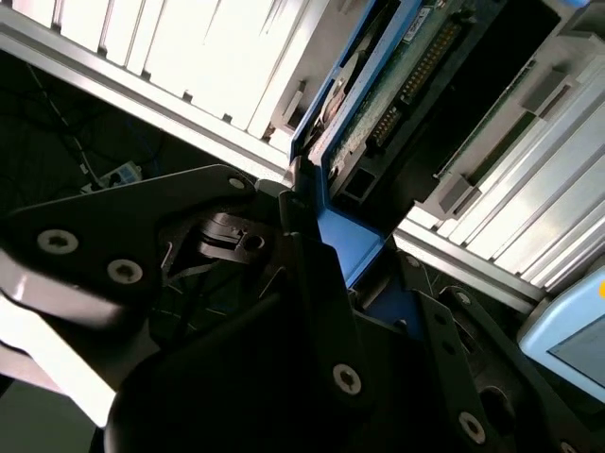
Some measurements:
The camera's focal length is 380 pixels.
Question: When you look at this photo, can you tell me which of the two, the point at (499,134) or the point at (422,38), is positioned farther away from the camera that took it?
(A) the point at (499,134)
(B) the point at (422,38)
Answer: A

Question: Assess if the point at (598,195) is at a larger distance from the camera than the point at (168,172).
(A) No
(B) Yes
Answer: A

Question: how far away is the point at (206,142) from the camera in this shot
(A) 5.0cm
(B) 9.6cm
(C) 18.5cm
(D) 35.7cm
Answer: D

